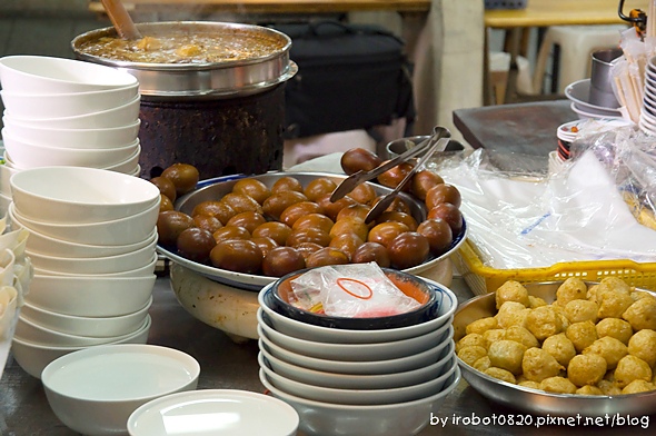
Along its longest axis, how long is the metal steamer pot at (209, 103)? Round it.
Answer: about 1 foot
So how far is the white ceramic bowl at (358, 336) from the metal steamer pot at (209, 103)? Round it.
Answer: about 2 feet
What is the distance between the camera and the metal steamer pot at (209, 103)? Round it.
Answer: about 6 feet
